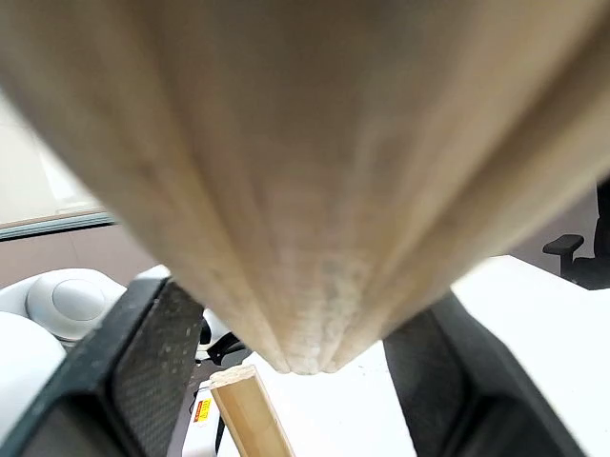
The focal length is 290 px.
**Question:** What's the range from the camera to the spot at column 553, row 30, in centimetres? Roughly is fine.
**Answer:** The estimated depth of the spot at column 553, row 30 from the camera is 6 cm.

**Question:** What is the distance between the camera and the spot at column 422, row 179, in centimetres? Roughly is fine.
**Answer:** The depth of the spot at column 422, row 179 is 6 cm.

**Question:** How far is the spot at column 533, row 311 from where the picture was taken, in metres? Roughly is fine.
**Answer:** Measured from the camera, the spot at column 533, row 311 is 0.59 m away.

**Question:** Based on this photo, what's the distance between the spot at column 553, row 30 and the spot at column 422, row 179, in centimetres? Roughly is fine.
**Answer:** From the spot at column 553, row 30 to the spot at column 422, row 179 it is 4 cm.

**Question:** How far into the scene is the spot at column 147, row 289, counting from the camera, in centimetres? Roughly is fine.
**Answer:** The camera sees the spot at column 147, row 289 at a depth of 6 cm.

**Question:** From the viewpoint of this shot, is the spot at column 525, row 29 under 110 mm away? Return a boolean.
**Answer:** true

